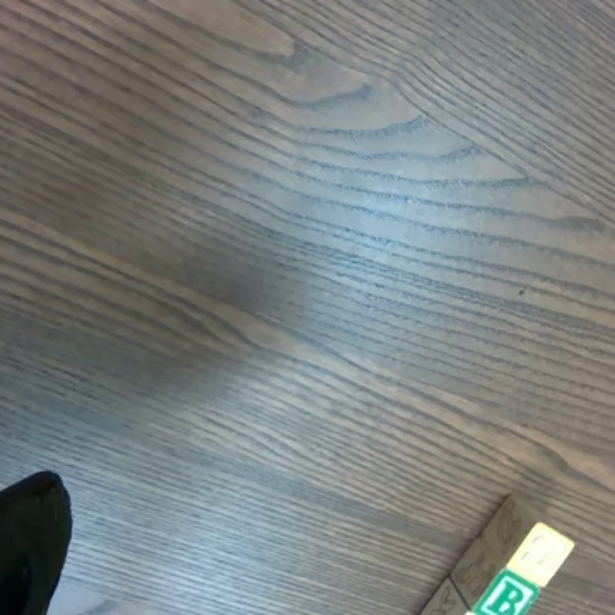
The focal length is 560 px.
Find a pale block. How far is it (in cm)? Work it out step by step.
Pixel: (540, 556)
Opposite edges: (524, 579), (556, 532)
Size in pixels = √((556 − 524)² + (579 − 532)²) = 57 px
Real size ≈ 3.0 cm
Depth = focal length × real size / size in pixels = 560 × 3.0 / 57 = 29.5 cm
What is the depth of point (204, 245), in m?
0.255
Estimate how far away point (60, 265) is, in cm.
24.3
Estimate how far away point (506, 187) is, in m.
0.283
